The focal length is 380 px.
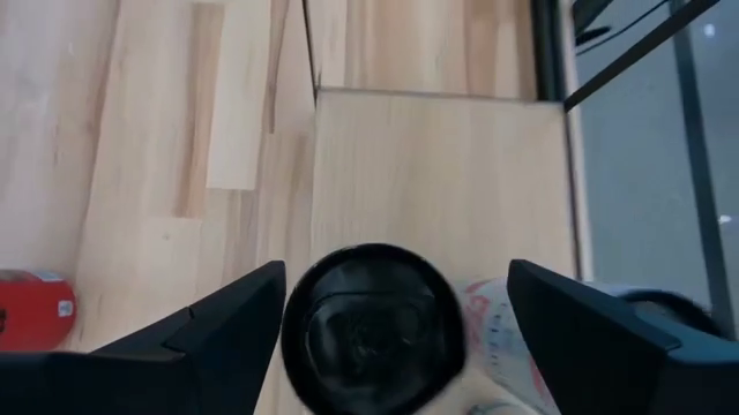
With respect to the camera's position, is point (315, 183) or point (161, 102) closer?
point (315, 183)

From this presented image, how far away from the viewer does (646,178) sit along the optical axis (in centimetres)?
126.2

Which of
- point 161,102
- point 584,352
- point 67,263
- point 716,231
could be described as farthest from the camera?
point 716,231

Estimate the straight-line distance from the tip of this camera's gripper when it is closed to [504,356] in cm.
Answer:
7.9

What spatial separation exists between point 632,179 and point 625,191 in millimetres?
54

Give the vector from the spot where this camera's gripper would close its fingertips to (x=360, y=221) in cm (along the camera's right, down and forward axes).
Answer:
(-1.4, -1.0, 16.4)

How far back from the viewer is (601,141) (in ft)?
4.18

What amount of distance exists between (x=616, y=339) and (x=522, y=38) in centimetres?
36.5

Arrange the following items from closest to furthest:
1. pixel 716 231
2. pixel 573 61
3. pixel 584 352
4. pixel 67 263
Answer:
pixel 584 352 → pixel 67 263 → pixel 573 61 → pixel 716 231

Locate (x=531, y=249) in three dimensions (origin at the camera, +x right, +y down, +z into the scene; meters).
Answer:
(0.123, 0.030, 0.279)

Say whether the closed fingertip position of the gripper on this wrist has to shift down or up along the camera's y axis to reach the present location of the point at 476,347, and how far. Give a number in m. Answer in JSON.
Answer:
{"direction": "down", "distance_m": 0.051}

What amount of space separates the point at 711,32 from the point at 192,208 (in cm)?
190.9

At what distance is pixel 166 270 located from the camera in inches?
11.82

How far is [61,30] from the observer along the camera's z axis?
329 mm

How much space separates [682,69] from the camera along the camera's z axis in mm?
1352

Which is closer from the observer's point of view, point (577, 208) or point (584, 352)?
point (584, 352)

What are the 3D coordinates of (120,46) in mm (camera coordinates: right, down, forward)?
(-218, -145, 331)

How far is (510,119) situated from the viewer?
11.66 inches

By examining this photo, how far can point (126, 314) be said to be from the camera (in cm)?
29.2

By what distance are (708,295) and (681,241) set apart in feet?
0.61

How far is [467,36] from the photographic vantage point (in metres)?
0.36

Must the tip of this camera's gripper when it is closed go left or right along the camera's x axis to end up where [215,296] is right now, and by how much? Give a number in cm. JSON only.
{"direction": "left", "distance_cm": 4.3}

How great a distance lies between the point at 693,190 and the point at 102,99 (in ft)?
5.39

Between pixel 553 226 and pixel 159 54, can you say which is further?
pixel 159 54

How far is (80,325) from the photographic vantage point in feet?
0.95

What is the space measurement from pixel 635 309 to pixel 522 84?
0.33 meters

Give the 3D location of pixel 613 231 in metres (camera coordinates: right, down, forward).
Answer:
(0.811, 0.070, 1.220)
